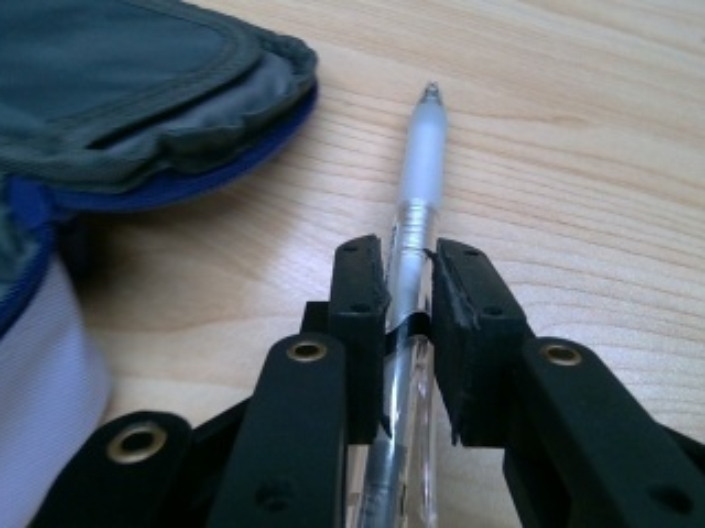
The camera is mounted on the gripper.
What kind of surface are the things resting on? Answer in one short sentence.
They are resting on a light surface with a wood grain pattern.
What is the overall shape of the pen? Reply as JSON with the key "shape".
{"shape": "long, thin cylinder with a tapered tip"}
Compute the depth of the surface at (x=391, y=199) in camera coordinates. Answer in cm. Round it. Reply in plain English.
Close to 15 cm.
Straight-line distance, the spot @ (x=89, y=100) to the surface at (x=382, y=139), in cm? Round it. Reply in plain English.
About 8 cm, straight-line.
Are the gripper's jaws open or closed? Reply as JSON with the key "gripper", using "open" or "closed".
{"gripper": "open"}
please estimate depth for the surface at (x=302, y=291)
Answer in cm. Round it. Reply in plain English.
The camera is 13 cm from the surface at (x=302, y=291).
Give me the depth of the spot @ (x=89, y=100). Answer in cm. Round it. Reply in plain English.
11 cm, roughly.
